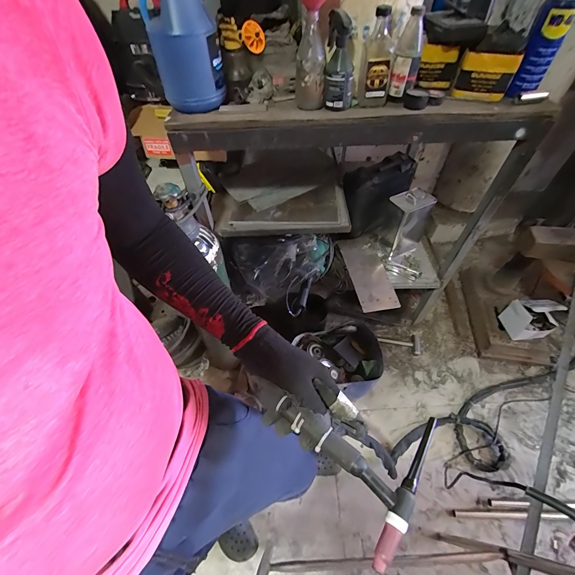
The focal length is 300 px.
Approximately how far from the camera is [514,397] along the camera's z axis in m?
1.318

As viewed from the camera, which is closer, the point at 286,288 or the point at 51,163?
the point at 51,163

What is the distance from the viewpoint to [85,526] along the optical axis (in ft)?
0.761

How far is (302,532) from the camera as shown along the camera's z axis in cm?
105.0

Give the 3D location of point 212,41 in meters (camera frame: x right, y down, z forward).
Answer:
(-0.160, -0.527, 0.639)

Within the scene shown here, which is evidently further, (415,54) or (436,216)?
(436,216)

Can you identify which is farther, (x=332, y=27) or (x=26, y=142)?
(x=332, y=27)

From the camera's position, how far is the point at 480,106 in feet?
2.299

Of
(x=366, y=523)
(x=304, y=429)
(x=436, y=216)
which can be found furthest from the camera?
(x=436, y=216)

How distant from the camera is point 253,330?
40.2 cm

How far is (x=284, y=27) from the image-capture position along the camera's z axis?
0.764 m

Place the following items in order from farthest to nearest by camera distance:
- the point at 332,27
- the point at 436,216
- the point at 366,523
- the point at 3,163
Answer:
the point at 436,216 → the point at 366,523 → the point at 332,27 → the point at 3,163

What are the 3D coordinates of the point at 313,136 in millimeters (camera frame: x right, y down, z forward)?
(63, -359, 710)

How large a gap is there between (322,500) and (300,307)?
28.05 inches

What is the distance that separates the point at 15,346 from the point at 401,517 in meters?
0.380

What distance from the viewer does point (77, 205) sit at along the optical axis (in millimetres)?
205

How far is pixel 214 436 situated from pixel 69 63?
0.416 metres

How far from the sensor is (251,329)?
403mm

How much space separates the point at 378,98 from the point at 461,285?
126.8 centimetres

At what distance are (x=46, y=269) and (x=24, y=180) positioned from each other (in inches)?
2.02

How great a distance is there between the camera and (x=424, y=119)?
68.8cm

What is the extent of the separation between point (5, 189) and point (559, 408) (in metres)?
1.836

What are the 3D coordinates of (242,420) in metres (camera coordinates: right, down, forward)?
(-0.071, 0.213, 0.478)
